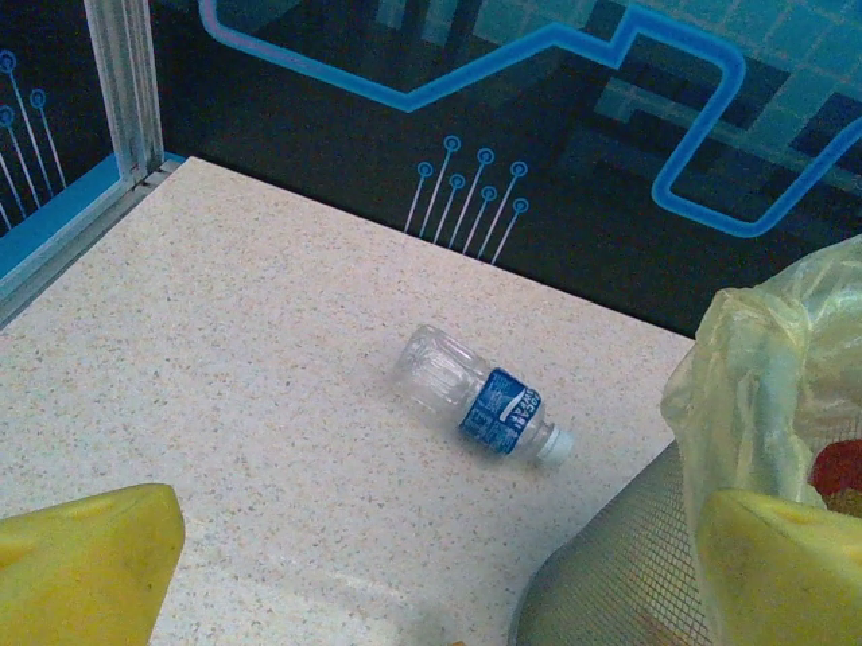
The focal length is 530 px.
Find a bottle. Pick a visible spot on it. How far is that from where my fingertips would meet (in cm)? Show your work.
Where the fingertips would meet: at (438, 514), depth: about 9.3 cm
Bottle: at (465, 393), depth: about 43.0 cm
Forward = object depth - fingertip depth = 43.0 - 9.3 = 33.7 cm
Right of the fingertips: about 2.7 cm
Down from the fingertips: about 2.4 cm
Total distance = sqrt(forward^2 + right^2 + down^2) = sqrt(33.7^2 + 2.7^2 + 2.4^2) = 33.9 cm
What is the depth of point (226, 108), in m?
0.559
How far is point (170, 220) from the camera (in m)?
0.530
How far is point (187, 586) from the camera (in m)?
0.334
